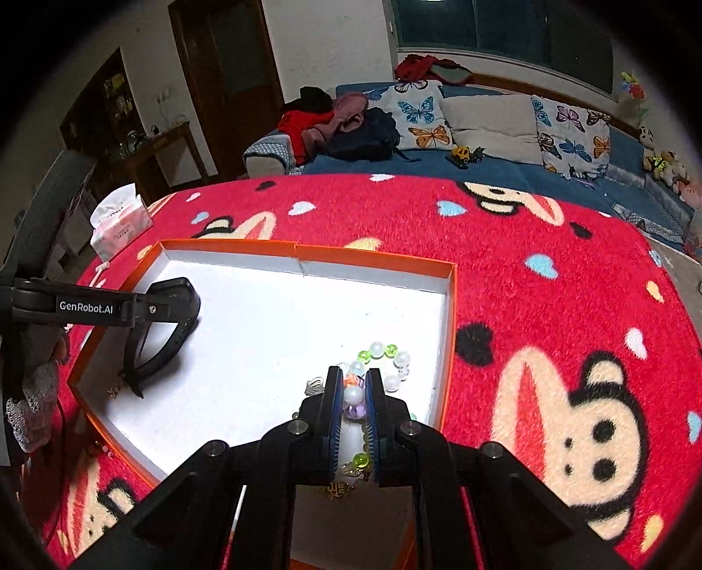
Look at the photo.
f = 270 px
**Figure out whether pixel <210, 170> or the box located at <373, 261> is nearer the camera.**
Looks like the box located at <373, 261>.

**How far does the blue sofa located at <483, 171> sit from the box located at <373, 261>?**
I get 116.7 cm.

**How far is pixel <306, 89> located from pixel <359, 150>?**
That's roughly 52.5 cm.

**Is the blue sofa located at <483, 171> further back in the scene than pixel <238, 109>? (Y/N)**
N.

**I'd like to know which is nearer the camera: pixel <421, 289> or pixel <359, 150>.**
The nearer one is pixel <421, 289>.

